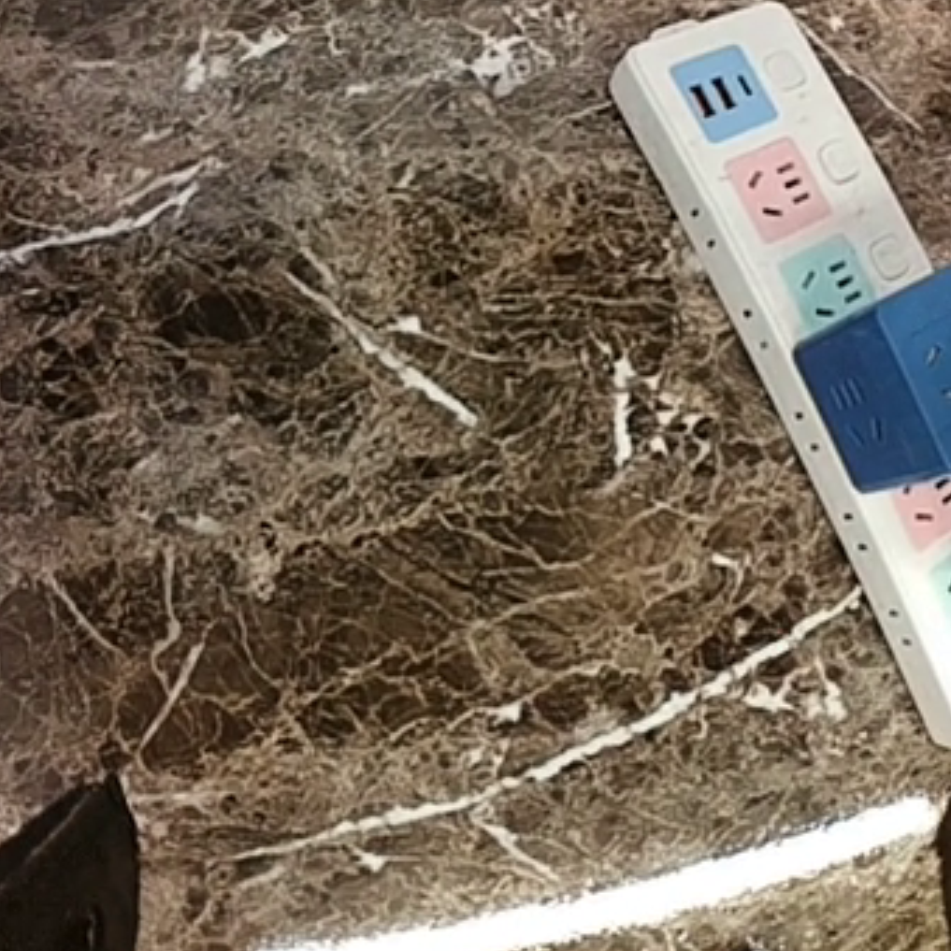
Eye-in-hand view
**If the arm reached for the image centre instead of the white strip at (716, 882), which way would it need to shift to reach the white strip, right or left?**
right

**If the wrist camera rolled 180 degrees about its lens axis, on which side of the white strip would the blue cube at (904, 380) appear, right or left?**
left

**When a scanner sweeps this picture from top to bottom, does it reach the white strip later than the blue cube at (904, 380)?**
yes

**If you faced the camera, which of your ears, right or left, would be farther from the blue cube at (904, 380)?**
right

